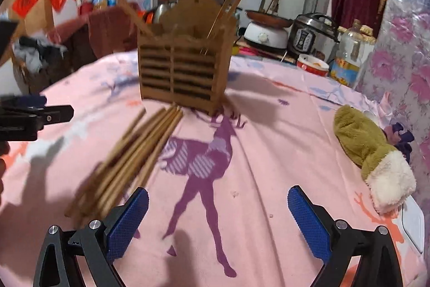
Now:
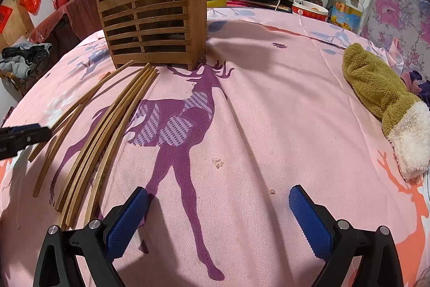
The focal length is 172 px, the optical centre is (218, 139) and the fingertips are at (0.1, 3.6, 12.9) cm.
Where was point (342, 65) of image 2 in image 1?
[333, 123]
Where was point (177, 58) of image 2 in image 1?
[201, 104]
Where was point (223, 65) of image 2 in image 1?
[238, 117]
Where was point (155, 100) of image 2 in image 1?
[183, 139]
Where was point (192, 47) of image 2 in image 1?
[215, 98]
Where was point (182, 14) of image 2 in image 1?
[213, 68]
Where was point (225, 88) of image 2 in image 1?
[239, 137]
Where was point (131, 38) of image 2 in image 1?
[163, 77]
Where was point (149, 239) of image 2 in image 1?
[177, 245]
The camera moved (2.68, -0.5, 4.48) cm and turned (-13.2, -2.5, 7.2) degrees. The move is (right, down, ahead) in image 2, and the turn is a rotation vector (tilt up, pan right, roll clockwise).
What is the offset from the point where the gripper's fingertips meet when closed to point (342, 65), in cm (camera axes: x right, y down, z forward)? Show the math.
In image 1: (333, 123)
Lens distortion: too large to triangulate
Estimated depth: about 18.6 cm
Right of the camera: about 18.3 cm
Down from the camera: about -10.8 cm
Offset = (right, down, depth) - fingertips = (18.3, -10.8, 18.6) - (0.1, 3.6, 12.9) = (18.2, -14.4, 5.7) cm
Between the fingers? no
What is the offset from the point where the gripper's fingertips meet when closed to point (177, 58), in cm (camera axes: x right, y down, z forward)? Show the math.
In image 1: (201, 104)
Lens distortion: too large to triangulate
Estimated depth: about 19.6 cm
Right of the camera: about -5.1 cm
Down from the camera: about -10.2 cm
Offset = (right, down, depth) - fingertips = (-5.1, -10.2, 19.6) - (0.1, 3.6, 12.9) = (-5.2, -13.8, 6.7) cm
Between the fingers? no
